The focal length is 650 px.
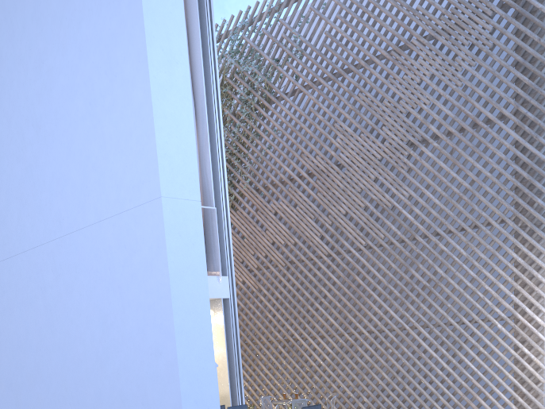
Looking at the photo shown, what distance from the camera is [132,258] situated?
109 inches

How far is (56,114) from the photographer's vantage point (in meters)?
3.21

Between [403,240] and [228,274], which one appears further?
[403,240]

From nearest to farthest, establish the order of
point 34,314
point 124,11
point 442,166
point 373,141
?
point 124,11 → point 34,314 → point 442,166 → point 373,141

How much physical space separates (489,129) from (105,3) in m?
3.90

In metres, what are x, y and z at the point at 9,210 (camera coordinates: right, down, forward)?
(-1.34, 0.02, 3.56)

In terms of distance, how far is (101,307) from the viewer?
115 inches

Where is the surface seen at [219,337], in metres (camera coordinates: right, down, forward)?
(-0.41, 0.97, 5.25)

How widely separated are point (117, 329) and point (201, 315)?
16.7 inches

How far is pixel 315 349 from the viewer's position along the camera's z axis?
270 inches

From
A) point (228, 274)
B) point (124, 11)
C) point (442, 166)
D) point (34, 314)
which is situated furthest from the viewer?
point (442, 166)

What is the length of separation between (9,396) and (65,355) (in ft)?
2.49

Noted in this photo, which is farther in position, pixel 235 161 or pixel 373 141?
pixel 235 161

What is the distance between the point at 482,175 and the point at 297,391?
3313mm

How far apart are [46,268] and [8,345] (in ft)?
2.15

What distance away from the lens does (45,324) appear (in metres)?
3.29

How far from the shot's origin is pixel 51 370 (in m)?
3.25

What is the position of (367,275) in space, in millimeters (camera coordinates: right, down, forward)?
(907, 630, 6545)

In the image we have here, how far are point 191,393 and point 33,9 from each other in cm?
183

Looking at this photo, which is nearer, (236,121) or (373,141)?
(373,141)

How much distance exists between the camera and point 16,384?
354 centimetres

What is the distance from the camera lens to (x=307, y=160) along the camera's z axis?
23.4ft

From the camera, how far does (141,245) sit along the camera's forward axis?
2.73 m
